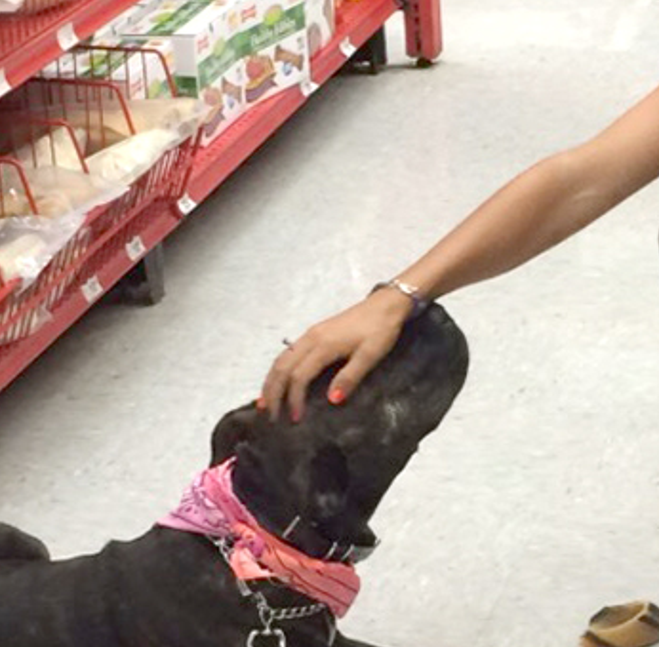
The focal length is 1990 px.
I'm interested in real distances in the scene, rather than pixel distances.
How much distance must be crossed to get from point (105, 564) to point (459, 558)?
0.67 metres

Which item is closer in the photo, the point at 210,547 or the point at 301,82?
the point at 210,547

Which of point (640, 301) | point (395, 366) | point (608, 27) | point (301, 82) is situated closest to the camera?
point (395, 366)

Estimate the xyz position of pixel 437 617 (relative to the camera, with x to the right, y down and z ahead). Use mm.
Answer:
(139, 383, 2574)

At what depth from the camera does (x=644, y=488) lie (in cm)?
287

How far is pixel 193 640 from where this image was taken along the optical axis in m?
2.13

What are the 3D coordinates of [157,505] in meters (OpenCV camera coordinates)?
(-0.25, 0.26, 2.91)

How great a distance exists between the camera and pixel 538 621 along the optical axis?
8.36 feet

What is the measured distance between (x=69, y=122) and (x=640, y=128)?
4.61ft

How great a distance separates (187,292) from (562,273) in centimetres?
69

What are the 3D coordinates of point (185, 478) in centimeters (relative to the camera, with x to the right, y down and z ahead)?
(-21, 23, 298)

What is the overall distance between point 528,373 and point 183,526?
1.23m

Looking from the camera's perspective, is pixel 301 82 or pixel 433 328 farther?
pixel 301 82

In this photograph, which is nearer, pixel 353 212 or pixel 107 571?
pixel 107 571

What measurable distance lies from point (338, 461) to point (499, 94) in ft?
9.07

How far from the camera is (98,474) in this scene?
9.92 feet

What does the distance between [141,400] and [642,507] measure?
89cm

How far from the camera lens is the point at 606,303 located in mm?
3519

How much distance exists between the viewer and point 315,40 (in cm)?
439

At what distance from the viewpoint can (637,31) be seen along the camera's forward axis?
506 centimetres

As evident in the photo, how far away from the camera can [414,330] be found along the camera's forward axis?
2.11 metres

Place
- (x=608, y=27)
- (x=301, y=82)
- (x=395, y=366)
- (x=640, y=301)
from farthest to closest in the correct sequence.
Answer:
(x=608, y=27), (x=301, y=82), (x=640, y=301), (x=395, y=366)

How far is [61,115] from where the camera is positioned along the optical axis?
3549 millimetres
